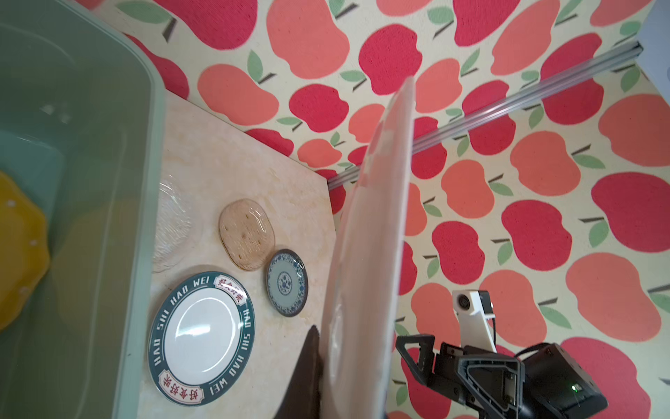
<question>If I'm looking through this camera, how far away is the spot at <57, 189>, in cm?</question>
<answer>Approximately 29.1cm.</answer>
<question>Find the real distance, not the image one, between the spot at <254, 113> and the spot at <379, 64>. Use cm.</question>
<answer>Approximately 32.3cm.</answer>
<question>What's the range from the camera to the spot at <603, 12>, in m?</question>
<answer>Approximately 0.531m.</answer>
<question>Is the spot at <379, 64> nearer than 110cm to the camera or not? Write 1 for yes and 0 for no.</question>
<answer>1</answer>
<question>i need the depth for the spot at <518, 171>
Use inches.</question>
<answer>Approximately 27.6in.</answer>
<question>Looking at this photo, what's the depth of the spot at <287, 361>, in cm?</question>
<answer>Approximately 52.3cm.</answer>
